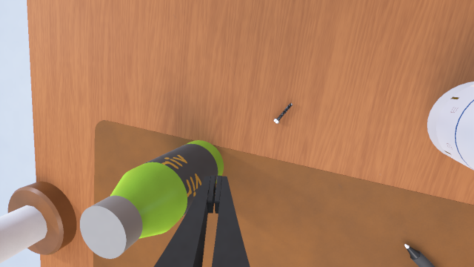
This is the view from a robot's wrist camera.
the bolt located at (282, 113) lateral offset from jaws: right: 5 centimeters
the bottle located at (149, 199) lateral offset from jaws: left: 4 centimeters
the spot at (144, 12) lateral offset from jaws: left: 8 centimeters
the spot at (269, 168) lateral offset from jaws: right: 4 centimeters
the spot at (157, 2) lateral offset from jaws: left: 6 centimeters
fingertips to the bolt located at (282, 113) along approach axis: 10 centimeters
